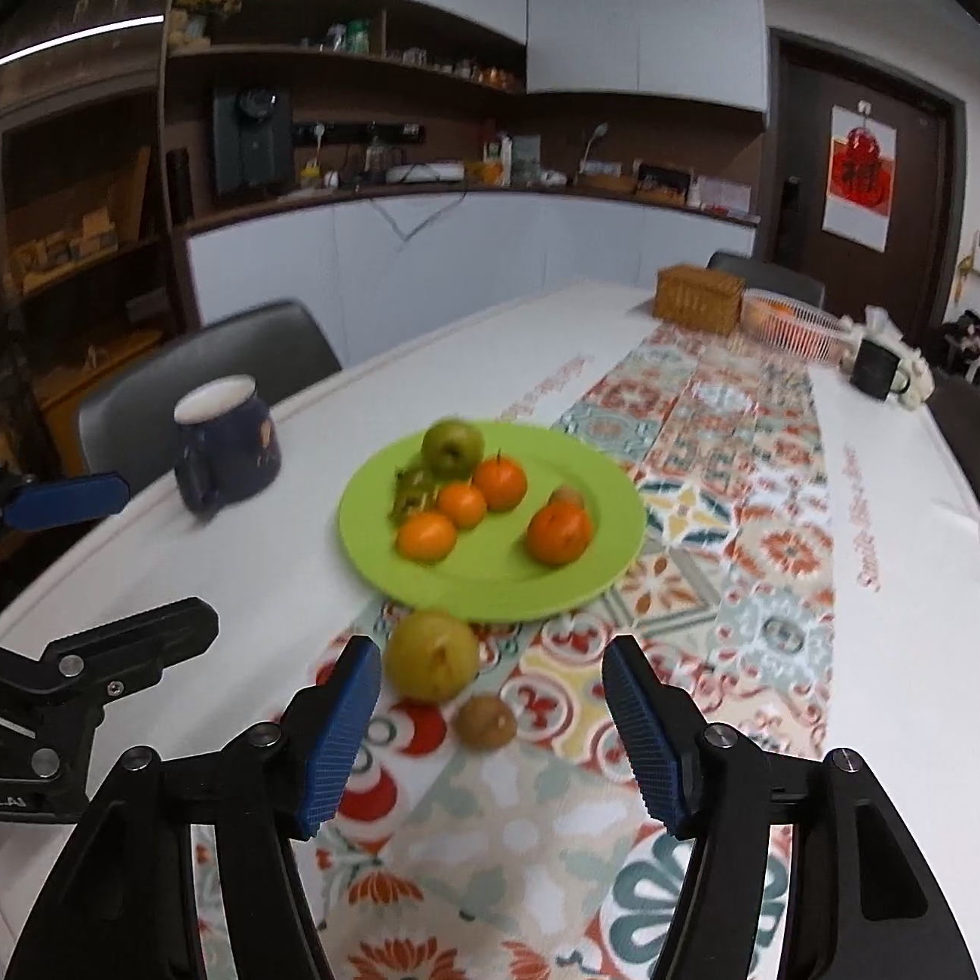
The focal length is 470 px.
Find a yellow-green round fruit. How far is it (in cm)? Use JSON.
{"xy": [432, 654], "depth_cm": 21.0}
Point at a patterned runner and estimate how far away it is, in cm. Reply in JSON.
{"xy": [520, 862], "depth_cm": 16.9}
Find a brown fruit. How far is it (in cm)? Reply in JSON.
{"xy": [486, 723], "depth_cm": 20.3}
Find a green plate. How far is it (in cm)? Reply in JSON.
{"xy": [486, 580], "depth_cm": 29.6}
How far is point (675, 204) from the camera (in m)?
1.463
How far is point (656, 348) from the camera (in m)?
0.667
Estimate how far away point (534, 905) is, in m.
0.152
